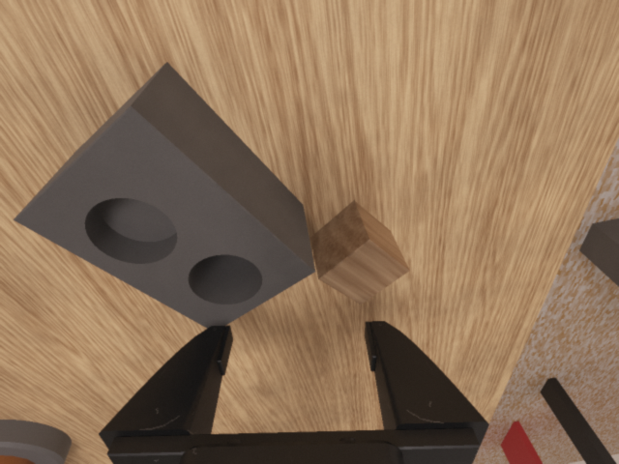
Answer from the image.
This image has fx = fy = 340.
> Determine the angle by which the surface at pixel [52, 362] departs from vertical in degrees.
90
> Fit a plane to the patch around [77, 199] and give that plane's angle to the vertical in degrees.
90
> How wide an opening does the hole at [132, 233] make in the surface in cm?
3
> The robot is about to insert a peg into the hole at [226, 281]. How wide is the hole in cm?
3
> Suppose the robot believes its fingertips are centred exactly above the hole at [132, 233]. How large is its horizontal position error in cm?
8
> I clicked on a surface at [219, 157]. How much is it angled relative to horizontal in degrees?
90
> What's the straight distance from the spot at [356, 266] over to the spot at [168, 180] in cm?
10
